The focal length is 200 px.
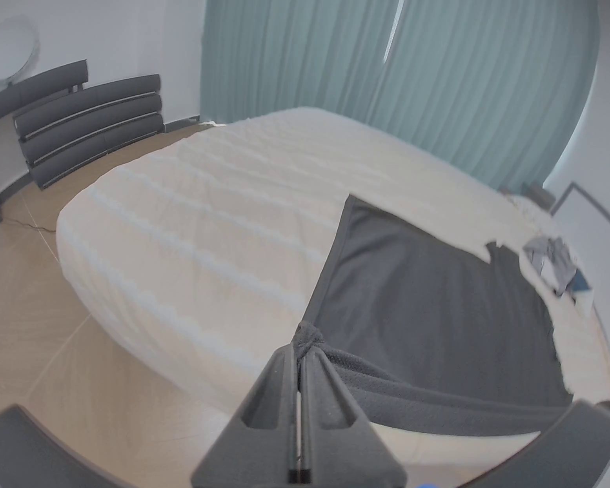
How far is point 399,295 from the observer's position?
0.821ft

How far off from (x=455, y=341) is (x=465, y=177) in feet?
4.25

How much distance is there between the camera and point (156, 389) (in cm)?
39.1

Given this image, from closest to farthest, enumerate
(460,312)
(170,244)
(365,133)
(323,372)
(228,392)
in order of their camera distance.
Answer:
1. (323,372)
2. (228,392)
3. (170,244)
4. (460,312)
5. (365,133)

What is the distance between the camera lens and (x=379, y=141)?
926 millimetres

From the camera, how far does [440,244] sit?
1.201ft

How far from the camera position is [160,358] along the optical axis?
0.621 ft

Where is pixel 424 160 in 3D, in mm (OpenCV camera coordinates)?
(627, -437, 938)

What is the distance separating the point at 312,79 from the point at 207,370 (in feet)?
6.14

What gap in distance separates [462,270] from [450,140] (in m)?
1.53

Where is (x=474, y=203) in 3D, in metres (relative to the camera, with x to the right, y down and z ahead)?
(0.692, -0.168, 0.687)

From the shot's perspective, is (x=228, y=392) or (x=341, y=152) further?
(x=341, y=152)

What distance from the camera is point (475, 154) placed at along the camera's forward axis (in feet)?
4.15

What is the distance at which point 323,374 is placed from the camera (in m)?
0.07

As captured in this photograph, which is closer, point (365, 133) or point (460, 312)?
point (460, 312)

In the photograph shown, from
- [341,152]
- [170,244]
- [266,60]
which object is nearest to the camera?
[170,244]

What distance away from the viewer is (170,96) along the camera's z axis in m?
1.42

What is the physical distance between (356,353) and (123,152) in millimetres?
2057

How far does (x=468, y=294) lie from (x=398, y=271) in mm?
147

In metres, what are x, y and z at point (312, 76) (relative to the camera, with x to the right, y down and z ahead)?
(0.071, -1.326, 1.343)

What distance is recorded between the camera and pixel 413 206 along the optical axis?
1.527ft

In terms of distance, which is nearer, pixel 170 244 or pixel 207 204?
pixel 170 244

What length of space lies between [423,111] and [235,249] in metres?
1.71
